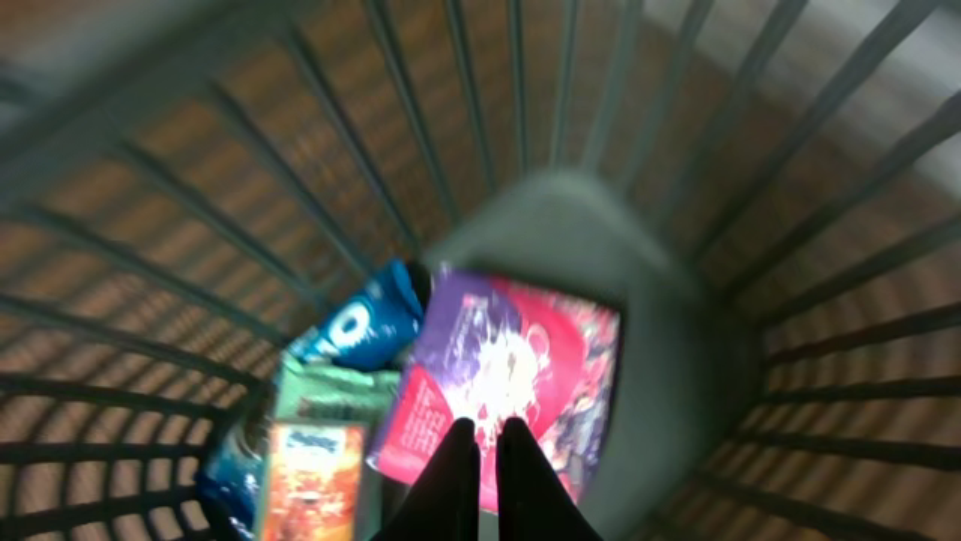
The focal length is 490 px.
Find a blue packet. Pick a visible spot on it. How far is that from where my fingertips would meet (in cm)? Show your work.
Where the fingertips would meet: at (479, 443), depth ≈ 9.5 cm
Blue packet: at (362, 337), depth ≈ 32.5 cm
Forward = object depth - fingertip depth = 32.5 - 9.5 = 23.0 cm
Right of the fingertips ≈ -8.0 cm
Down from the fingertips ≈ 1.1 cm
Distance = √(forward² + right² + down²) = √(23.0² + (-8.0)² + 1.1²) = 24.4 cm
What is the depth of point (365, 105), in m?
0.236
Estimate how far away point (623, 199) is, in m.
0.374
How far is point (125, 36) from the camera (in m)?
0.151
